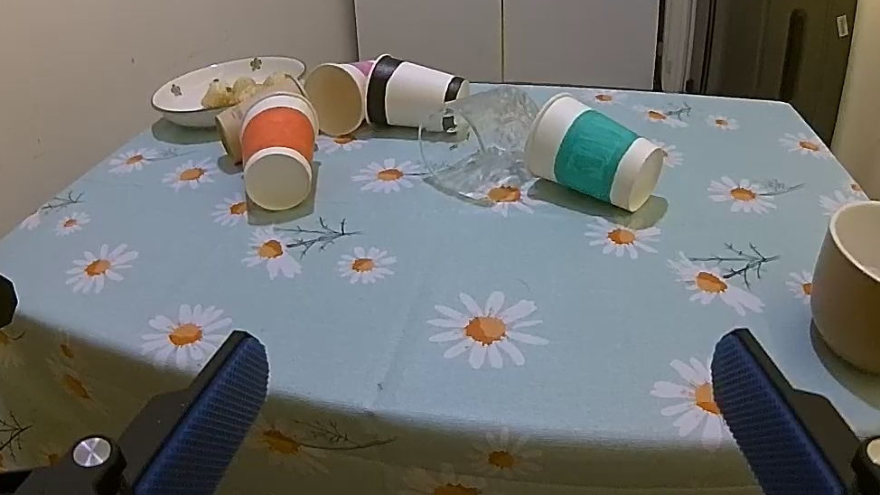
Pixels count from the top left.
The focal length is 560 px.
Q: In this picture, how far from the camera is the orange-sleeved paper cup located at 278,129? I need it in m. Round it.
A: 0.43
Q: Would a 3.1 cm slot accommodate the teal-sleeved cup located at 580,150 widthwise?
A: nope
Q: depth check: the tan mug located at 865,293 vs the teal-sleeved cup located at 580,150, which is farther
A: teal-sleeved cup
